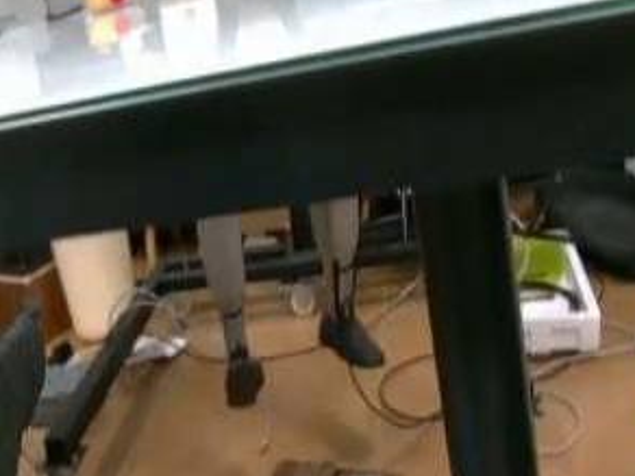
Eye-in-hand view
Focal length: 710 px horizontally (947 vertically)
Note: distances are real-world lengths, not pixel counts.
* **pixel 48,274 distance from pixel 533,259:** 1.45 metres
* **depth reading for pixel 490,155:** 0.27 metres
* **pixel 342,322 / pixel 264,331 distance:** 0.62 metres
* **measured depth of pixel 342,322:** 1.46 metres
